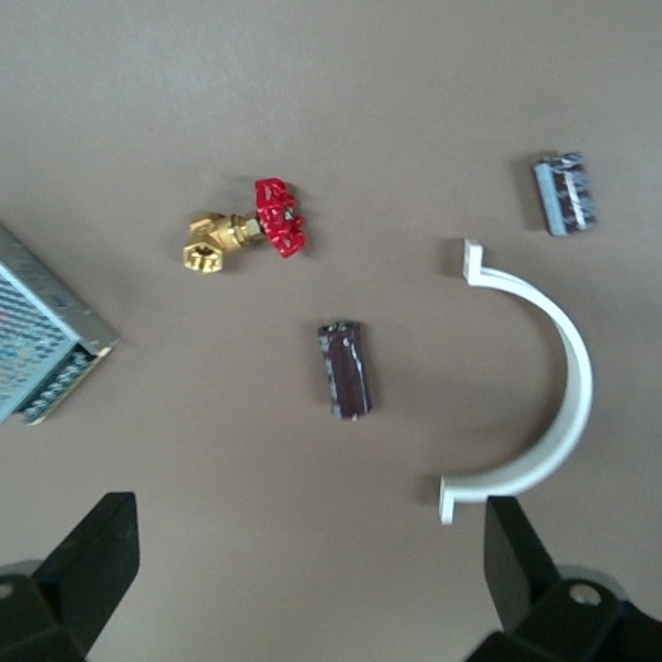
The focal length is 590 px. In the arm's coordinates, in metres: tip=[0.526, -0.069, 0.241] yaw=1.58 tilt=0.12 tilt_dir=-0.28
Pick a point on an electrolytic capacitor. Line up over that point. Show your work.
Electrolytic capacitor: pixel (348, 368)
Spot straight below the gripper: (344, 324)
Offset right in the picture: about 0.002 m
Offset up in the picture: about -0.029 m
Picture right, in the arm's axes = (cos(yaw), sin(yaw)) = (cos(1.58), sin(1.58)) = (-0.009, 1.000)
Picture up, in the arm's axes = (-sin(yaw), cos(yaw)) = (-1.000, -0.009)
Move = offset right * picture right + offset up * picture up = 0.002 * (-0.009, 1.000) + (-0.029) * (-1.000, -0.009) = (0.029, 0.002) m
New position = tip + move = (0.526, -0.069) + (0.029, 0.002) = (0.555, -0.067) m
Length of the move = sqrt(0.029^2 + 0.002^2) = 0.029 m
Lined up to begin with (within 0.02 m)? 0.029 >= 0.02, so no
